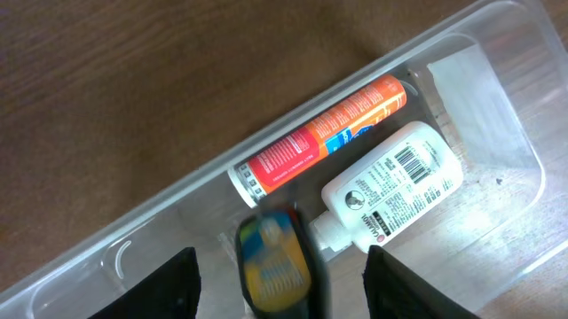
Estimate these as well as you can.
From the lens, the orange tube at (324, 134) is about 20cm away.
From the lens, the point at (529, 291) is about 26cm away.
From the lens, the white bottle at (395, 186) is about 21cm away.
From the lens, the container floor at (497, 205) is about 26cm away.
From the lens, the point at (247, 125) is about 23cm away.
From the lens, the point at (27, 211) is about 22cm away.
